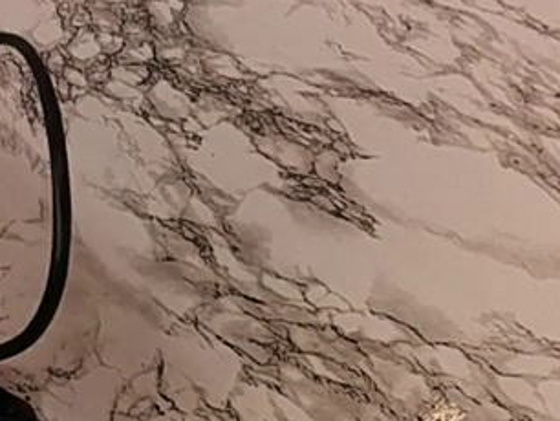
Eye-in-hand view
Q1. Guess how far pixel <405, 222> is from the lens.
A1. about 13.8 in

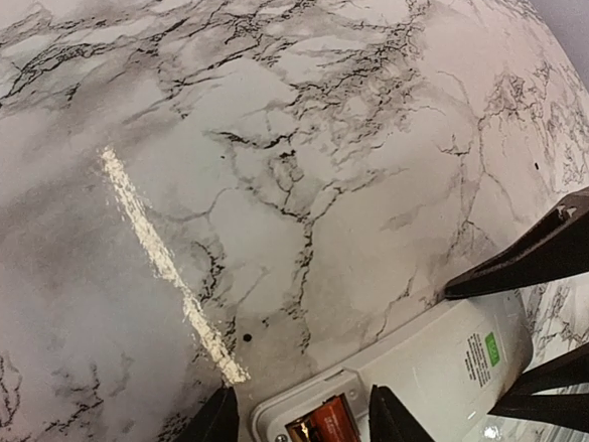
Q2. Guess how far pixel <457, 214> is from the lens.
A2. about 6.1 in

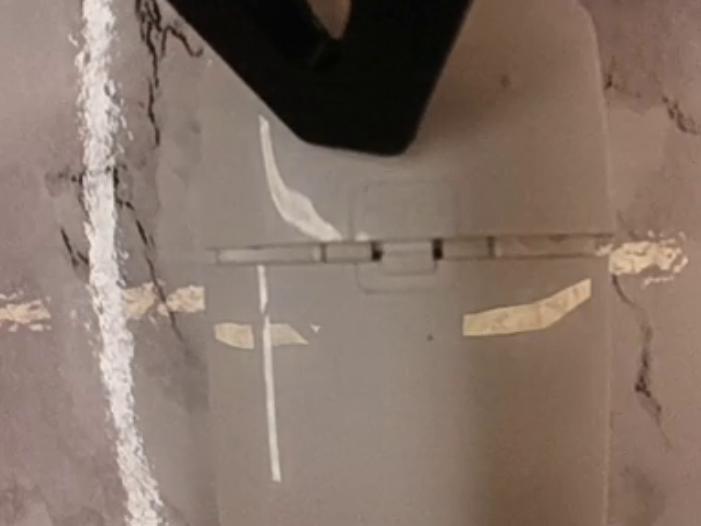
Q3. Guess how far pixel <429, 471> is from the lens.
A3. about 3.1 in

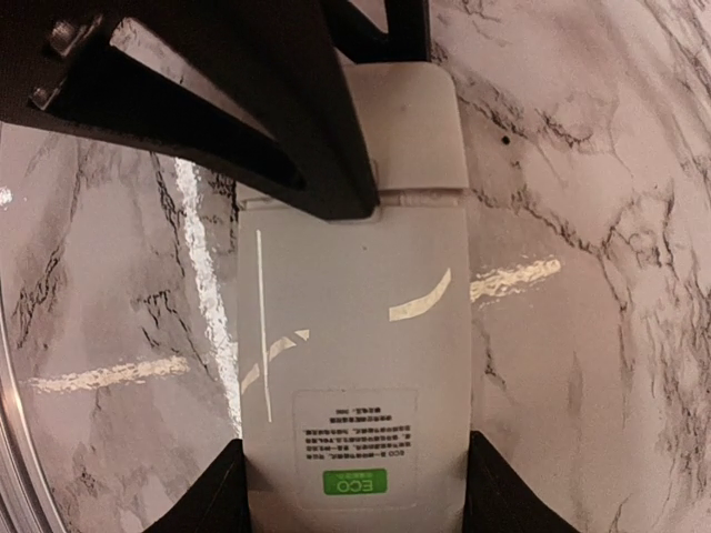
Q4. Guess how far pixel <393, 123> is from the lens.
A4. about 3.3 in

